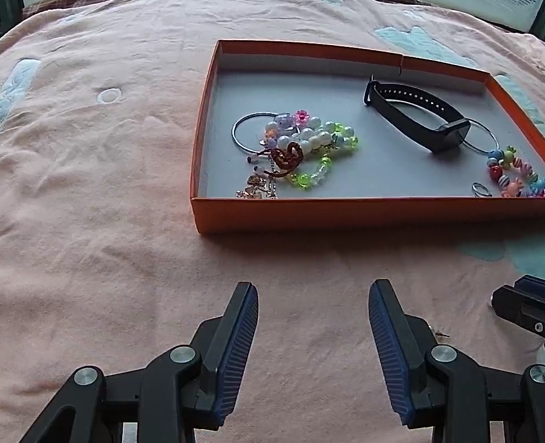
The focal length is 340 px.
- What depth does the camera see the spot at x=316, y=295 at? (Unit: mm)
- ~170 mm
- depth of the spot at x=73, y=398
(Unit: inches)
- ~2.4 in
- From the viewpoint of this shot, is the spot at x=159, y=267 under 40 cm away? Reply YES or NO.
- YES
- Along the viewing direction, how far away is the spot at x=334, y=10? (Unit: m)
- ~0.418 m
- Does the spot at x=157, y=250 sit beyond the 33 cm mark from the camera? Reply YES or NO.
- NO
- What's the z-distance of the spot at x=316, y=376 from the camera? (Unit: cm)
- ~14.5 cm
